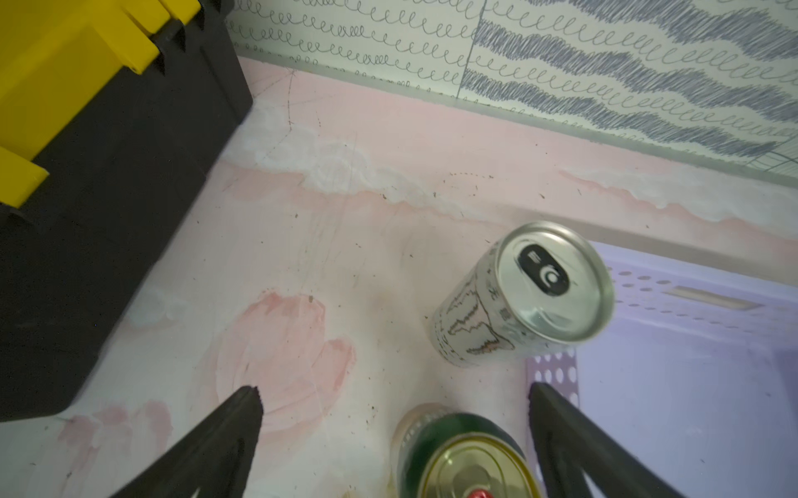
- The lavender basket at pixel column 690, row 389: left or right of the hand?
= right
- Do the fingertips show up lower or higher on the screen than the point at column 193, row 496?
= higher
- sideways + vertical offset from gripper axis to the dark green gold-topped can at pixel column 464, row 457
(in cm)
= 3.1 right, then 4.6 down
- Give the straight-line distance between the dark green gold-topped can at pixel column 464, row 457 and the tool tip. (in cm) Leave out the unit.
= 5.6
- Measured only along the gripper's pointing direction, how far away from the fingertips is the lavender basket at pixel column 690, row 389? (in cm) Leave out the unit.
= 10.4
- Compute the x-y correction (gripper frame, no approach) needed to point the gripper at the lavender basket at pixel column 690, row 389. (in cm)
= 26.5 right, then 13.3 down
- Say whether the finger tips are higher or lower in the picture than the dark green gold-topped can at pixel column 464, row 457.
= higher
